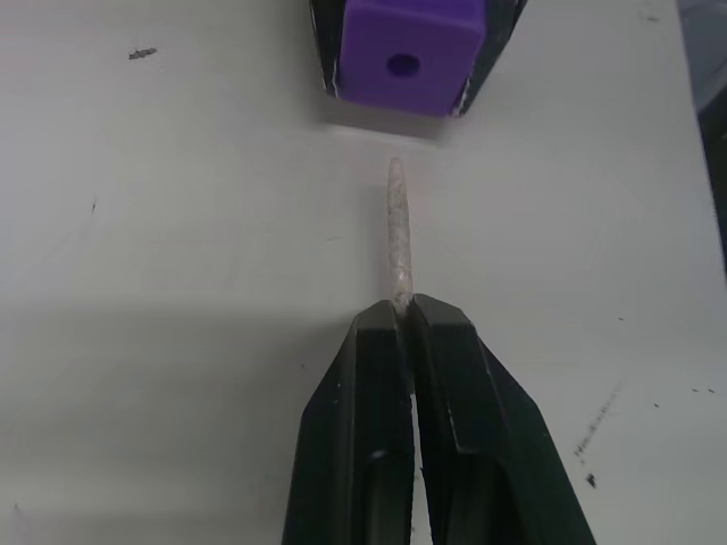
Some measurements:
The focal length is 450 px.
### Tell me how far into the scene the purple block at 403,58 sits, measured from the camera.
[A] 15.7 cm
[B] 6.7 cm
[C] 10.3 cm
C

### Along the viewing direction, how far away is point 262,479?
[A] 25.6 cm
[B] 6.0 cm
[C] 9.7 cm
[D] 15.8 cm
C

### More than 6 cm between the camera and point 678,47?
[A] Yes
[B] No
A

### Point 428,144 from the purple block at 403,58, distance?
2.8 cm.

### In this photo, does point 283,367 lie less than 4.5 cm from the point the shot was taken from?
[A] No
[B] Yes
A

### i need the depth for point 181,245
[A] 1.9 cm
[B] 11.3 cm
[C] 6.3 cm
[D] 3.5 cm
B

